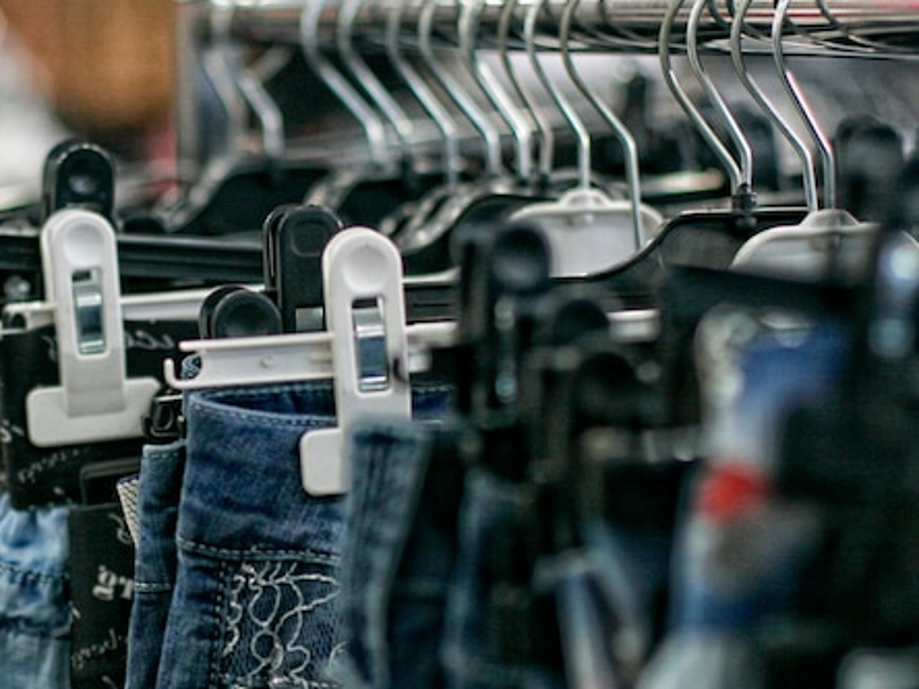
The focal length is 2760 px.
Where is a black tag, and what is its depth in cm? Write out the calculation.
Position in the image: (44, 371)
Edge pixels: (5, 476), (137, 321)
Apparent size = √((137 - 5)² + (476 - 321)²) = 204 px
Physical size ≈ 6.0 cm
Depth = focal length × physical size / apparent size = 2760 × 6.0 / 204 = 81.2 cm
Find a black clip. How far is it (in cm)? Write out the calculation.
Position in the image: (77, 178)
Edge pixels: (42, 170), (112, 189)
Apparent size = √((112 - 42)² + (189 - 170)²) = 73 px
Physical size ≈ 2.2 cm
Depth = focal length × physical size / apparent size = 2760 × 2.2 / 73 = 83.2 cm
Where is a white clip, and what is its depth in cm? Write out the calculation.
Position in the image: (359, 350)
Edge pixels: (338, 493), (375, 232)
Apparent size = √((375 - 338)² + (493 - 232)²) = 264 px
Physical size ≈ 6.9 cm
Depth = focal length × physical size / apparent size = 2760 × 6.9 / 264 = 72.1 cm
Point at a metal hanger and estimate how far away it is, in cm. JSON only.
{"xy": [580, 205], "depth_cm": 82.2}
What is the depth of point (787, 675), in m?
0.571
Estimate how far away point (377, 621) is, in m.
0.635
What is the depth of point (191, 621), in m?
0.728
